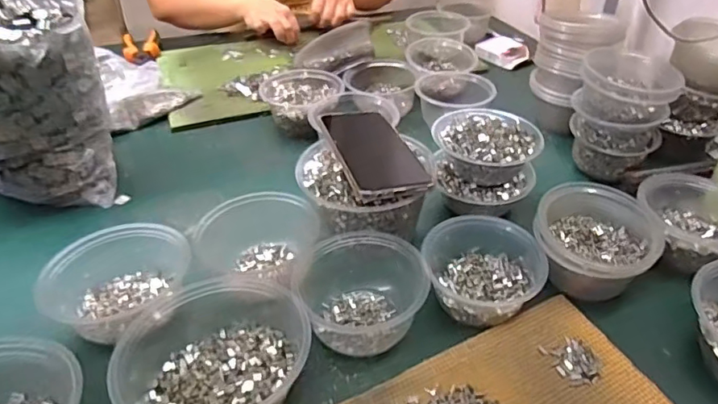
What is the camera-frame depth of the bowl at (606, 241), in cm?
52.5
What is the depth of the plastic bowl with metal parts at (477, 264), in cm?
50.6
